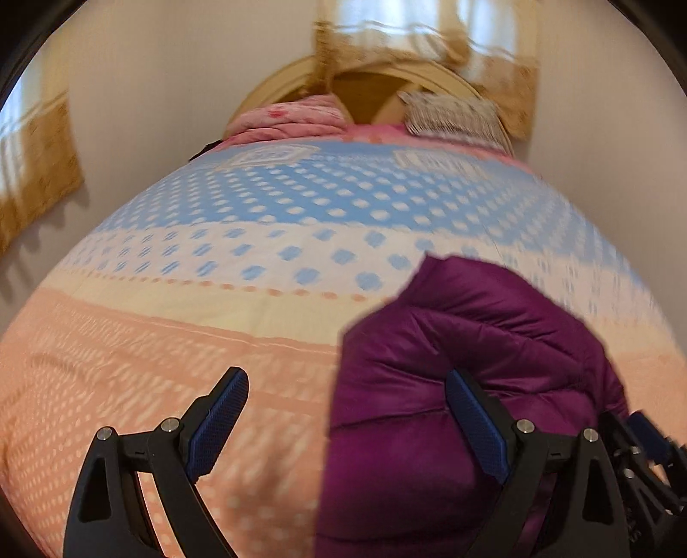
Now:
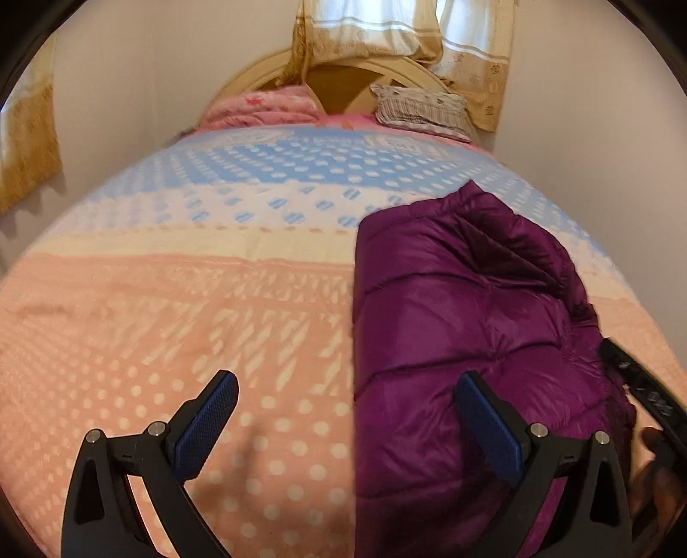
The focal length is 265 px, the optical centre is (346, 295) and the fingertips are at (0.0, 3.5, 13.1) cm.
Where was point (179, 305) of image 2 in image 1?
[181, 389]
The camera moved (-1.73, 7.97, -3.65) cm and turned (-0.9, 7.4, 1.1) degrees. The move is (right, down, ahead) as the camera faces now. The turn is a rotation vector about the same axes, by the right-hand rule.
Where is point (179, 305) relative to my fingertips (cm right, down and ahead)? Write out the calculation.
In image 1: (181, 389)
Lens distortion: too large to triangulate
Estimated depth ~ 22.0 cm
Right of the camera ~ -16.1 cm
Down from the camera ~ 1.0 cm
From the fingertips = (right, down, depth) - fingertips = (-16.1, 1.0, 22.0) - (0.0, 3.5, 13.1) = (-16.1, -2.5, 8.9) cm
Is that point where the fingertips would close? no
